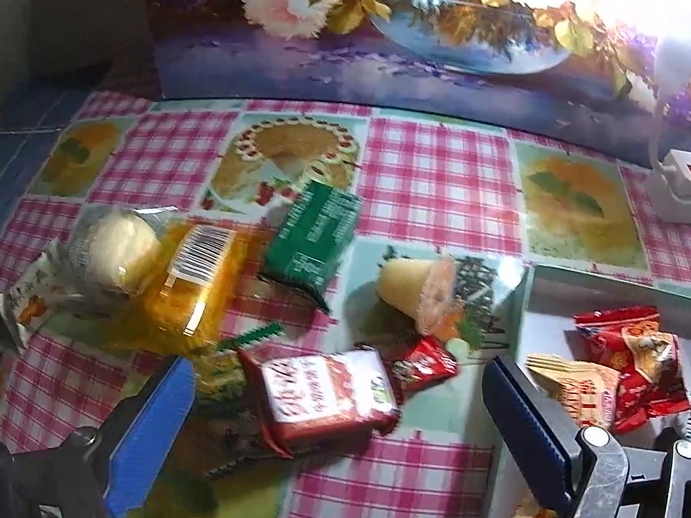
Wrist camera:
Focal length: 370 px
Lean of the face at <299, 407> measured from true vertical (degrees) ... 60
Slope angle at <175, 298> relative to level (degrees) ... 16
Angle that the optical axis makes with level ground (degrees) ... 61
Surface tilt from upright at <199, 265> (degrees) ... 64
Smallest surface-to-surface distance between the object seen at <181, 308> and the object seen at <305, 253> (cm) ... 1.3
